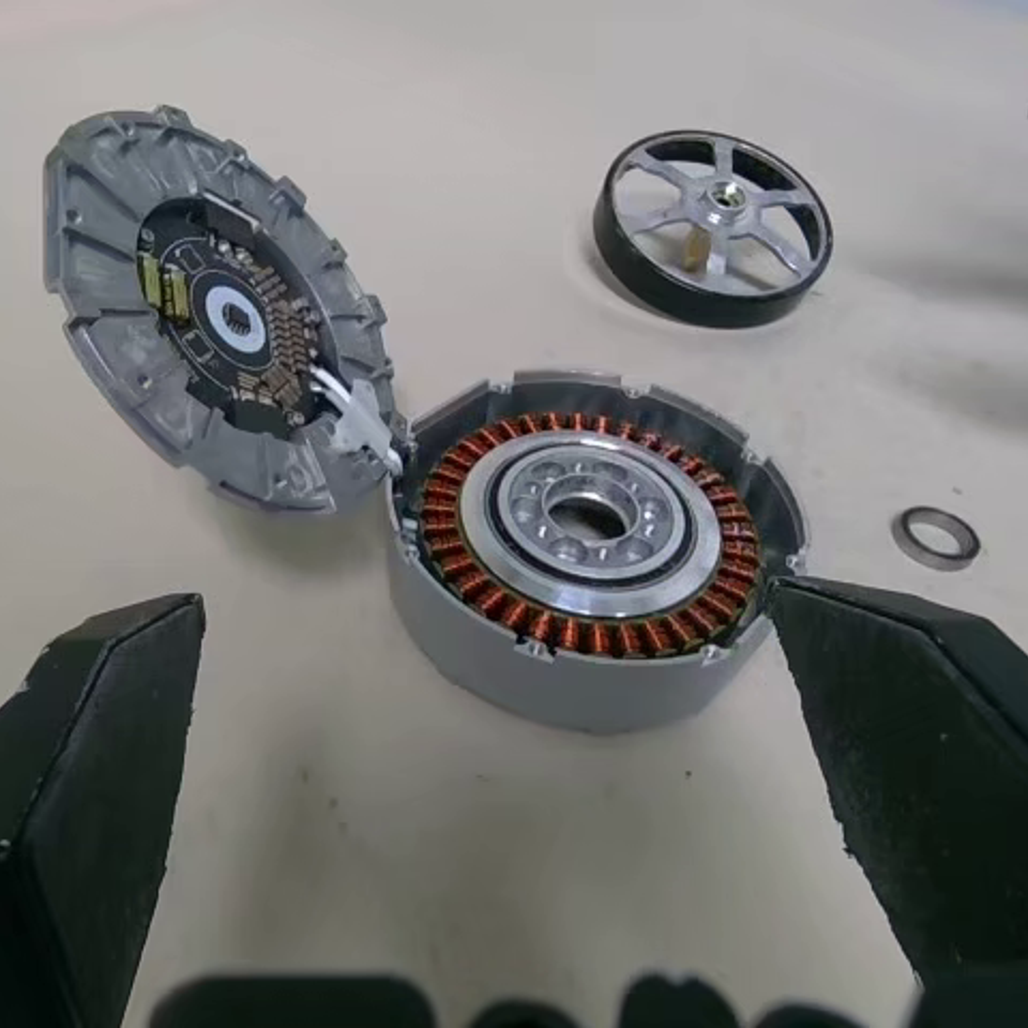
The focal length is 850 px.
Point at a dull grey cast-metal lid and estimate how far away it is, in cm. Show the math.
Location: (225, 326)
Opposite edges: (77, 123), (354, 501)
Size in pixels = √((354 − 77)² + (501 − 123)²) = 469 px
Actual size ≈ 7.9 cm
Distance = focal length × actual size / size in pixels = 850 × 7.9 / 469 = 14.3 cm
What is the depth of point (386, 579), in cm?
19.4
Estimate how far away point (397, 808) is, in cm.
15.7
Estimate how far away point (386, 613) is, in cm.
18.8
